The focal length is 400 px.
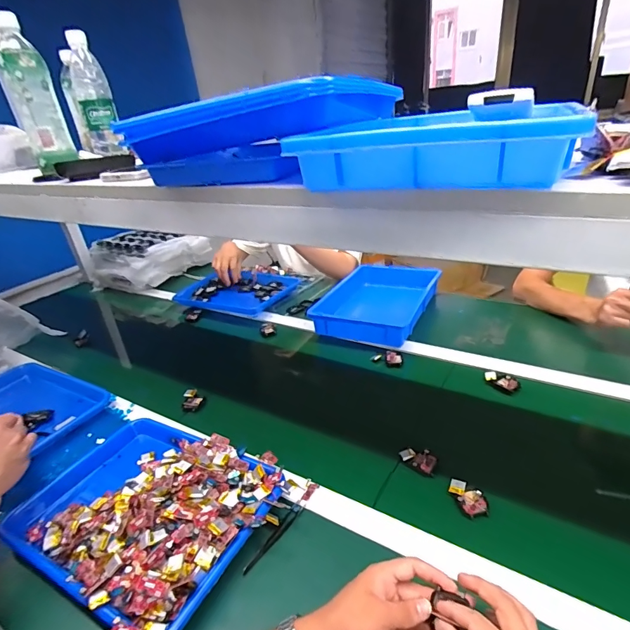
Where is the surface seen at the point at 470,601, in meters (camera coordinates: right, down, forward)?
(0.146, 0.270, 0.357)

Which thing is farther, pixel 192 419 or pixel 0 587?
pixel 192 419

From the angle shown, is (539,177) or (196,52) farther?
(196,52)

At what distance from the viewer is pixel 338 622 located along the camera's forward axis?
35.0 cm

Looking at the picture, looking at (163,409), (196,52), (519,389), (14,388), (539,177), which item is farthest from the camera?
(196,52)

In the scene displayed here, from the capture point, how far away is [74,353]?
1069 millimetres

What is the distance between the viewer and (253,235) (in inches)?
17.94

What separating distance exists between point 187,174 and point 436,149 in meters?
0.31

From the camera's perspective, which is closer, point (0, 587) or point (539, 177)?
point (539, 177)

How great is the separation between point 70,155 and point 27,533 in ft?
1.92

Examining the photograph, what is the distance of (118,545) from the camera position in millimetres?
476

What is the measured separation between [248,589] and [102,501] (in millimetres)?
237

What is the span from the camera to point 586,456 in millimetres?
993

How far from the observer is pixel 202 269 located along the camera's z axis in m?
1.50

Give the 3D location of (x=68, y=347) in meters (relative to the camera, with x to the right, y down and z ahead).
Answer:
(-0.633, 0.088, 1.058)

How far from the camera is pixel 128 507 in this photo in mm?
507

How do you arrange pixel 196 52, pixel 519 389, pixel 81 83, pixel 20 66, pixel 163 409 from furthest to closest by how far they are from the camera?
pixel 196 52, pixel 163 409, pixel 81 83, pixel 519 389, pixel 20 66

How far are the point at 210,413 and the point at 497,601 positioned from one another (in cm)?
58.1

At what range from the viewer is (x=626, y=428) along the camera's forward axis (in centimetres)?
62.6

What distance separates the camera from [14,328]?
1.10 m

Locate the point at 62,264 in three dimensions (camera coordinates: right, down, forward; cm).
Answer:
(-116.2, -22.5, 192.2)

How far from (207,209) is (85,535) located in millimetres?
438

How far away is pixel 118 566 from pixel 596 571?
54.7 cm
